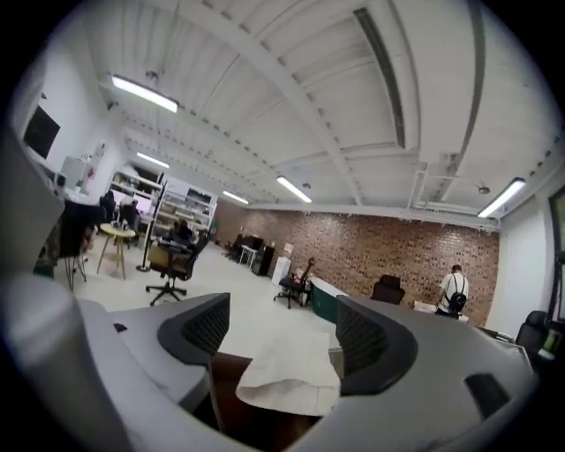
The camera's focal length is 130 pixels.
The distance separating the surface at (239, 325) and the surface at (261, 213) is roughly four hundred sixty-three centimetres.
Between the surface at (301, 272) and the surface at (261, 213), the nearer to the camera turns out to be the surface at (301, 272).
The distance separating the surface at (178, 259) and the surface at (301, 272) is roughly two hundred ninety-five centimetres.
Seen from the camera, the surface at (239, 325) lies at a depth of one hundred sixty centimetres.
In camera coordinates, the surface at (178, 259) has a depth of one hundred forty-four centimetres.
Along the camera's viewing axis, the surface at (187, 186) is four hundred sixty-seven centimetres out.
